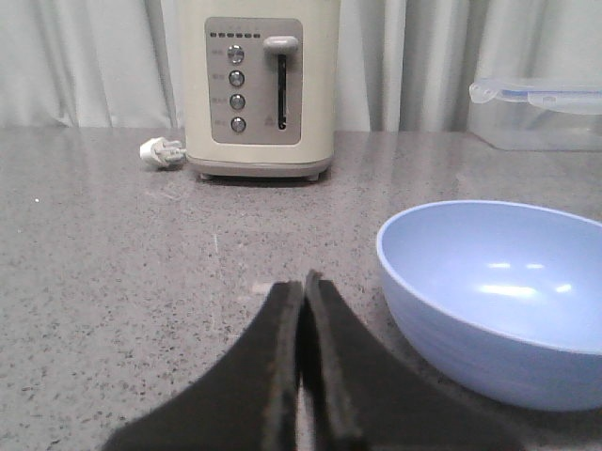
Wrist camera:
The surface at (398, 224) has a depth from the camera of 9.9 in.
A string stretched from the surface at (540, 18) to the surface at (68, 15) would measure 25.8 in.
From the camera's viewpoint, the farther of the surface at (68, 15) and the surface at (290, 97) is the surface at (68, 15).
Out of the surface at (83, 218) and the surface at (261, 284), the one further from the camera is the surface at (83, 218).
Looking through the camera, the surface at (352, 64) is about 26.0 in away.
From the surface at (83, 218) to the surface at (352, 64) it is 17.0 in.
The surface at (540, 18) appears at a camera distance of 25.9 in.
